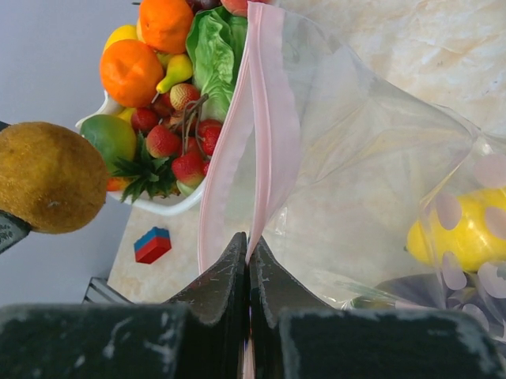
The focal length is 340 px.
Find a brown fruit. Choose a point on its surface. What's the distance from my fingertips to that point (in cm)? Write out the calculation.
Where the fingertips would meet: at (248, 239), depth ≈ 14.9 cm
Brown fruit: at (42, 171), depth ≈ 14.7 cm
Ahead = object depth − fingertip depth = 14.7 − 14.9 = -0.2 cm
Right of the fingertips ≈ -9.0 cm
Down from the fingertips ≈ -2.9 cm
Total distance = √(ahead² + right² + down²) = √((-0.2)² + (-9.0)² + (-2.9)²) = 9.5 cm
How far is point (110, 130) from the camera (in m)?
0.41
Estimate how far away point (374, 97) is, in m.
0.42
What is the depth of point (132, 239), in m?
0.69
